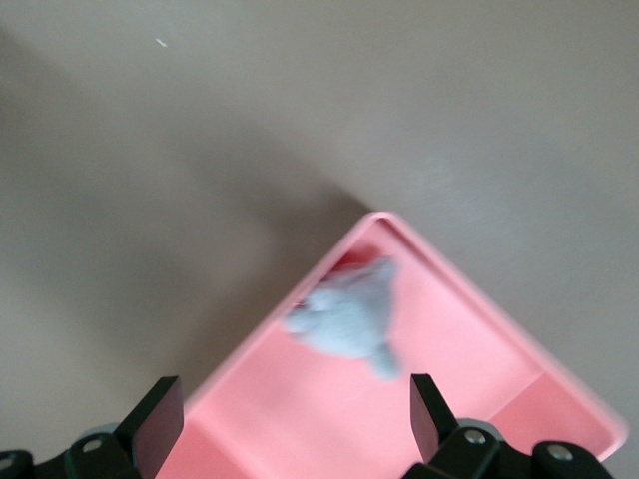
Best lateral move for the gripper to line up with the grey plush toy seen at (342, 319): right.
The way the grey plush toy seen at (342, 319) must go, vertically in the frame, to land at the pink bin seen at (285, 411) is down.
In the image, the sideways direction toward the pink bin seen at (285, 411) for the gripper is left.
